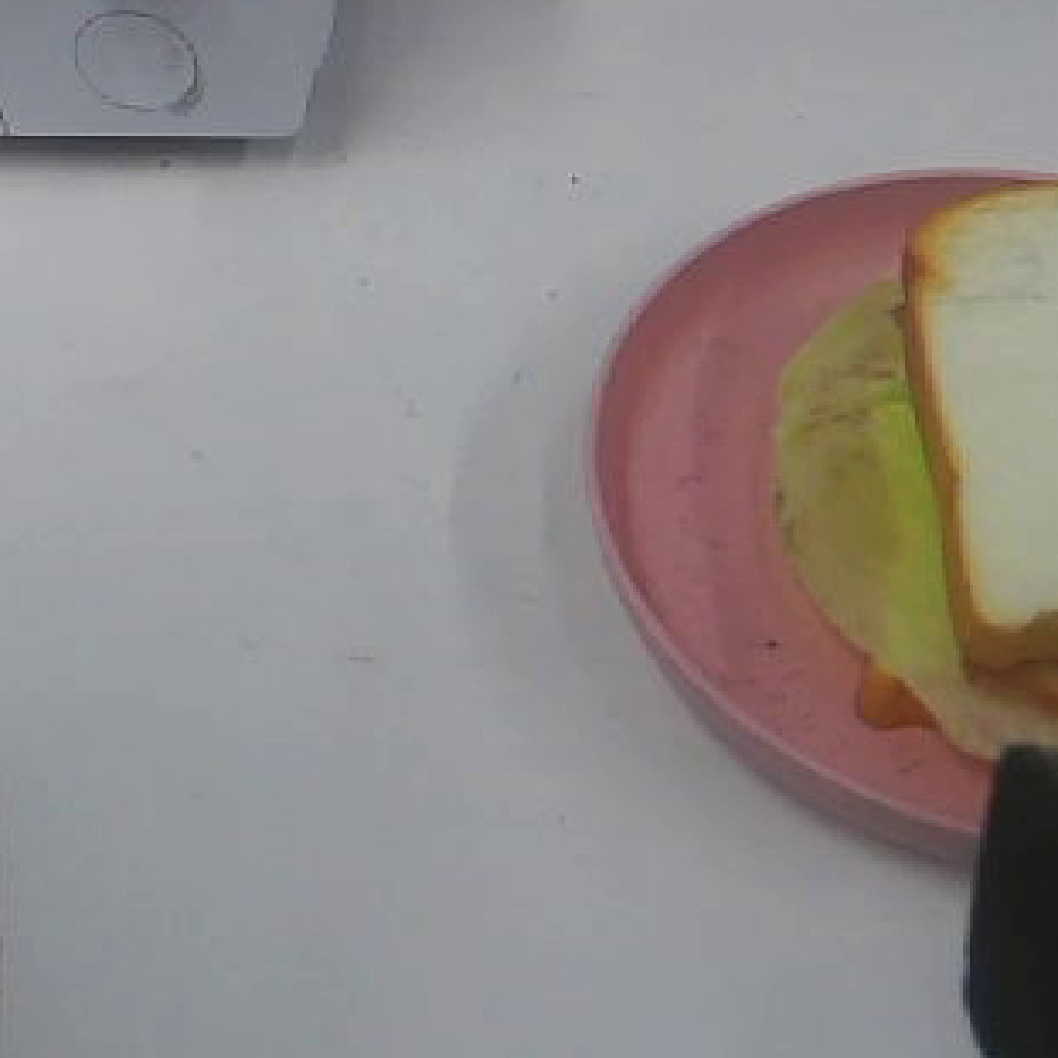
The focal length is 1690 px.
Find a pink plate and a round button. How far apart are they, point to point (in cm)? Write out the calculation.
Pink plate: at (682, 481), depth ≈ 44.5 cm
Round button: at (130, 56), depth ≈ 50.1 cm
Gap across the image ≈ 19.9 cm
Depth gap = 50.1 - 44.5 = 5.6 cm
Straight-line distance = √(gap across the image² + depth gap²) = √(19.9² + 5.6²) = 20.7 cm
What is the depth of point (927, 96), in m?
0.550
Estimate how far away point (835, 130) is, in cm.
54.2
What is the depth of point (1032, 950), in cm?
11.0
